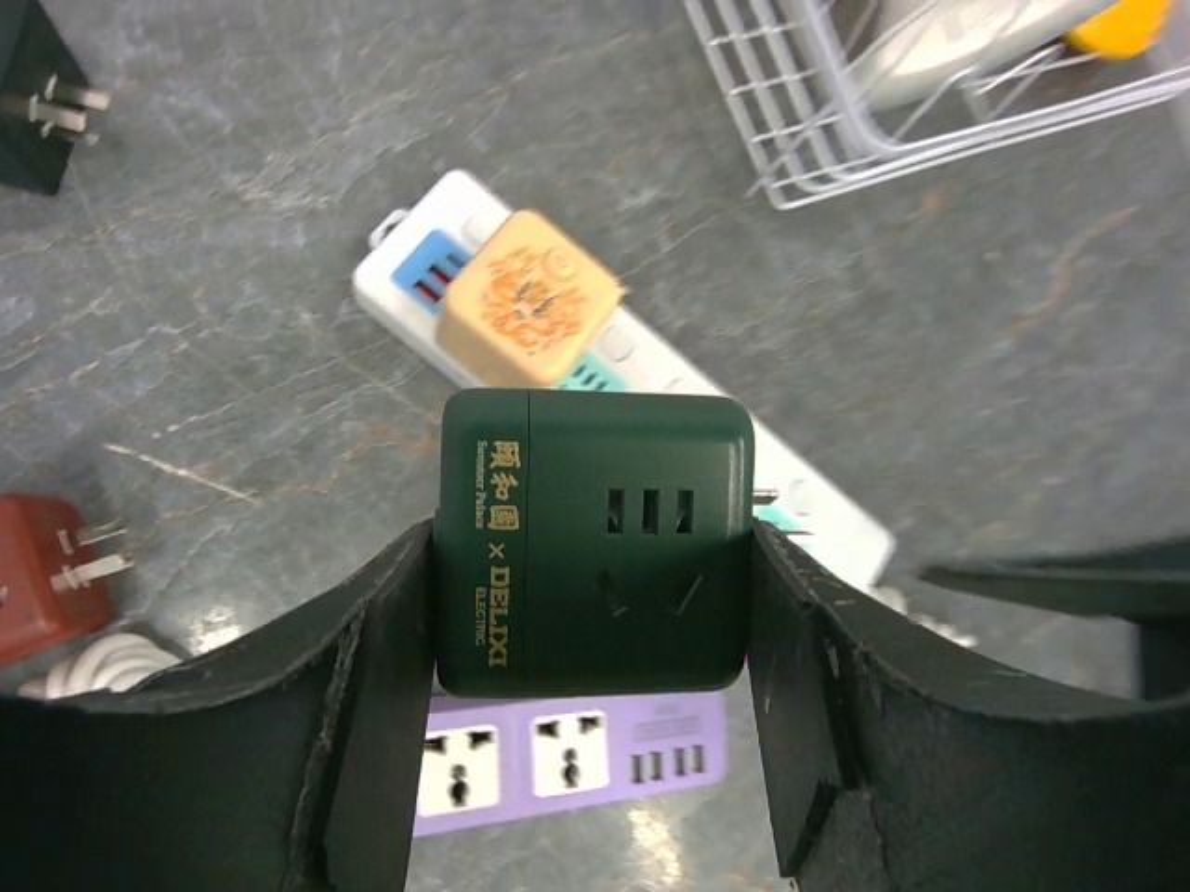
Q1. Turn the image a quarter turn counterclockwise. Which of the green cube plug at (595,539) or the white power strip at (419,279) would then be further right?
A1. The green cube plug

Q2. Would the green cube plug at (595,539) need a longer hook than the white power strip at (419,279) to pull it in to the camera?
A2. No

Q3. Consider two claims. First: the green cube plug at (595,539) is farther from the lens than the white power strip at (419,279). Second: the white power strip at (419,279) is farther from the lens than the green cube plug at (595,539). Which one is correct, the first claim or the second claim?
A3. The second claim

